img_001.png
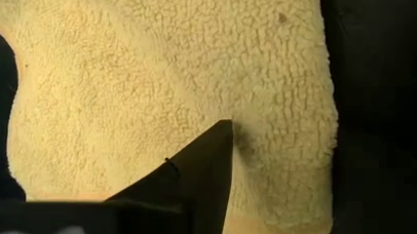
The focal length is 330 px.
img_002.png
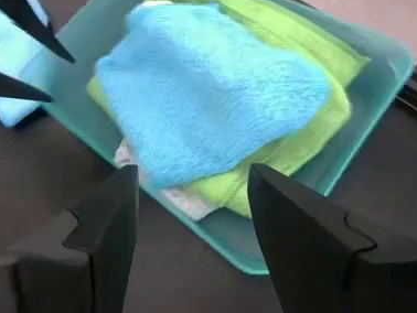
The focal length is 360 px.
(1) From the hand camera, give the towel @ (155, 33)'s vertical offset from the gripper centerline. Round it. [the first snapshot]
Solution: Up 3 cm.
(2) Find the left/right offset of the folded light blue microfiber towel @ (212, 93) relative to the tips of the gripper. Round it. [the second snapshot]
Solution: Right 3 cm.
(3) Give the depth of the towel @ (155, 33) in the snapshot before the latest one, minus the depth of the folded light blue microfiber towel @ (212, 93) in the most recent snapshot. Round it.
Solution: -14 cm.
